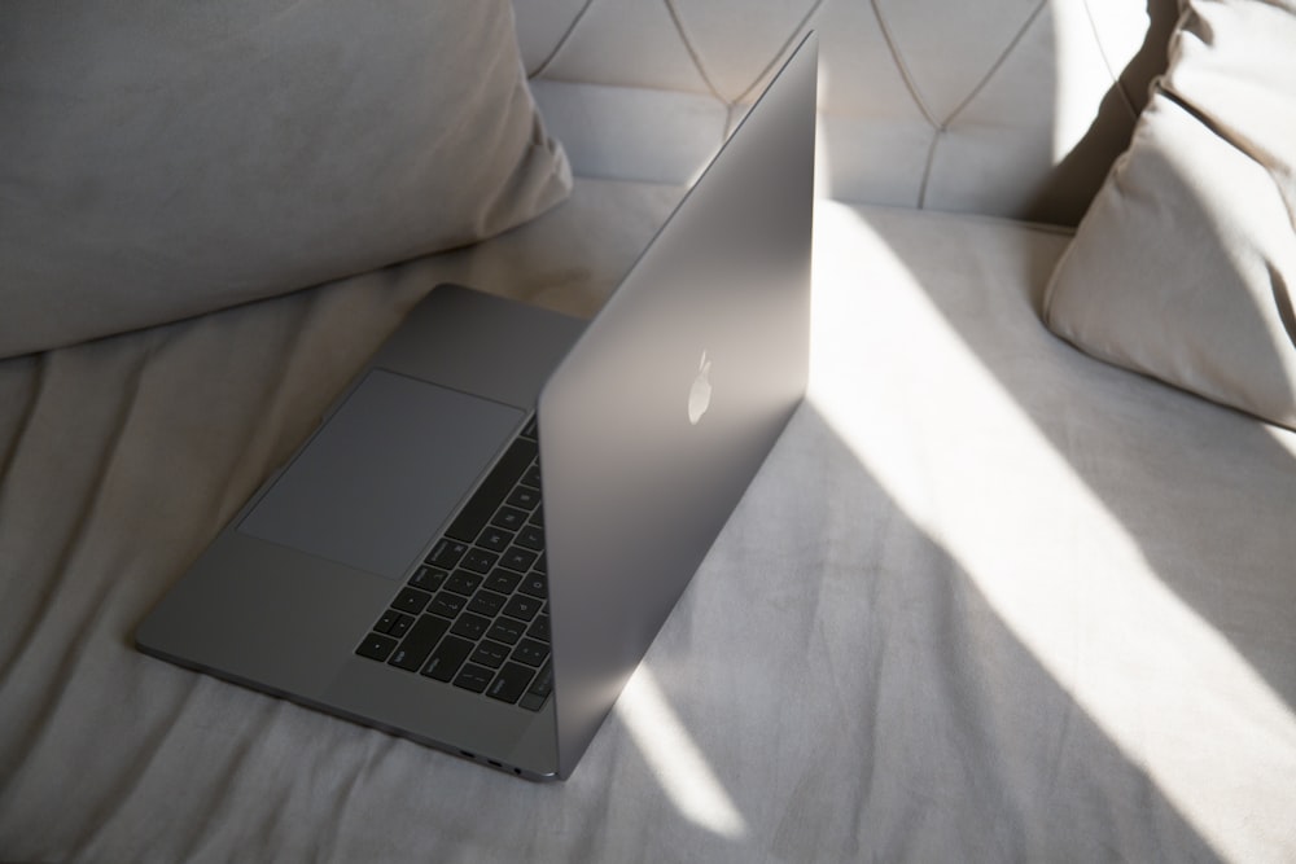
**Question:** Would you say the laptop seen at column 525, row 481 sits under 60 cm away from the camera?
**Answer:** no

**Question:** Estimate the distance from the camera to the laptop keyboard seen at column 480, row 592.
**Answer:** 99.3 cm

**Question:** Find the distance between the laptop seen at column 525, row 481 and the silver laptop lid seen at column 678, row 402.
**Answer:** 15.7 cm

**Question:** Which of the silver laptop lid seen at column 678, row 402 and the spot at column 607, row 119 is at the front, depth-wise?
**Answer:** the silver laptop lid seen at column 678, row 402

**Question:** Estimate the camera's range to the keyboard key seen at column 493, row 490.
**Answer:** 103.8 cm

